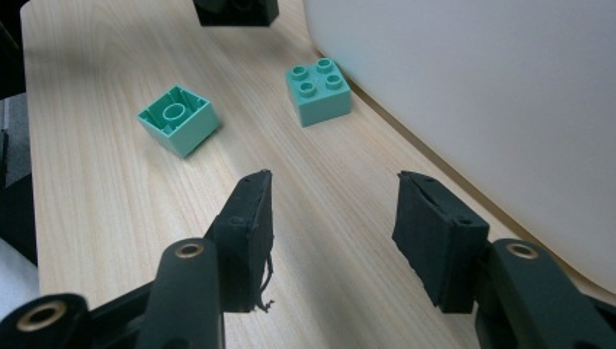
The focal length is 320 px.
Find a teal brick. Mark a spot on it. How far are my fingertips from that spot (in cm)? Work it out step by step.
Where the fingertips would meet: at (332, 192), depth ≈ 11.2 cm
Teal brick: at (177, 119), depth ≈ 17.8 cm
Forward = object depth - fingertip depth = 17.8 - 11.2 = 6.6 cm
Right of the fingertips ≈ -8.2 cm
Down from the fingertips ≈ -3.7 cm
Straight-line distance = sqrt(forward^2 + right^2 + down^2) = sqrt(6.6^2 + (-8.2)^2 + (-3.7)^2) = 11.2 cm
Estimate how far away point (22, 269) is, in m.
0.199
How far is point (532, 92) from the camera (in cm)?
9.8
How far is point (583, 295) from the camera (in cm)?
5.5
